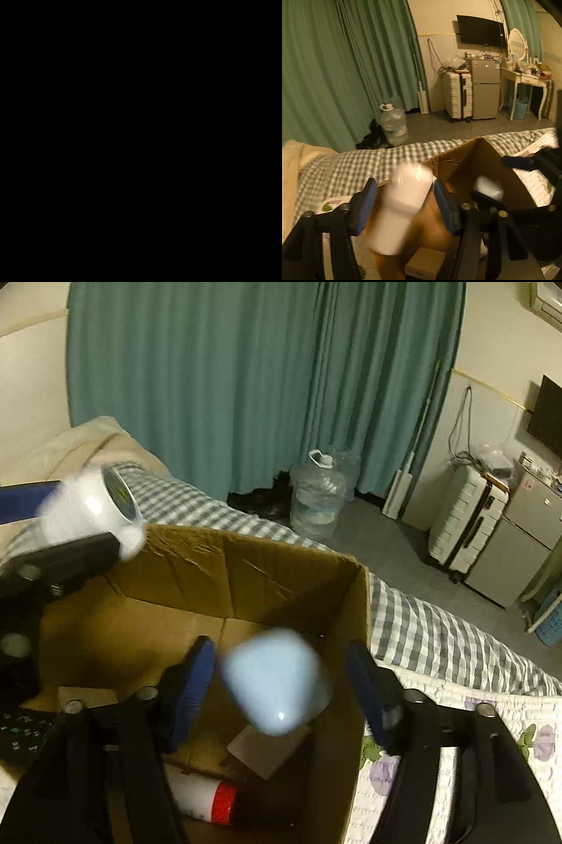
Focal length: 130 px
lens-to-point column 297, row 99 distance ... 0.625 m
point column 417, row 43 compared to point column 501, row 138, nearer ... point column 501, row 138
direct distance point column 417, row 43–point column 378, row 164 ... 1.785 m
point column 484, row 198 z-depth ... 0.123 m
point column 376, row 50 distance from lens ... 1.504 m
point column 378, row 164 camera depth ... 0.337 m
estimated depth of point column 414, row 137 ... 1.637 m
